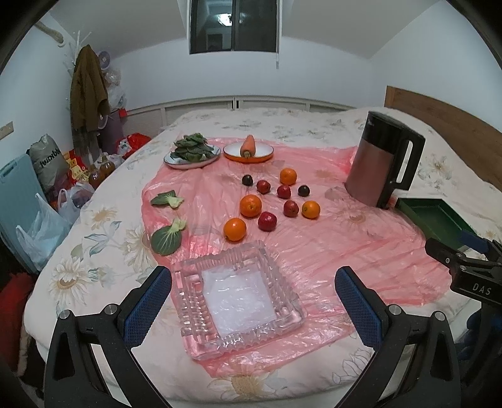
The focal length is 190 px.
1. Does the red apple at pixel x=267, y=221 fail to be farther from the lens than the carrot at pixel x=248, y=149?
yes
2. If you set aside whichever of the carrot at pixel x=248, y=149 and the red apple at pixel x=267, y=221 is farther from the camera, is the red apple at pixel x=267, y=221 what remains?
yes
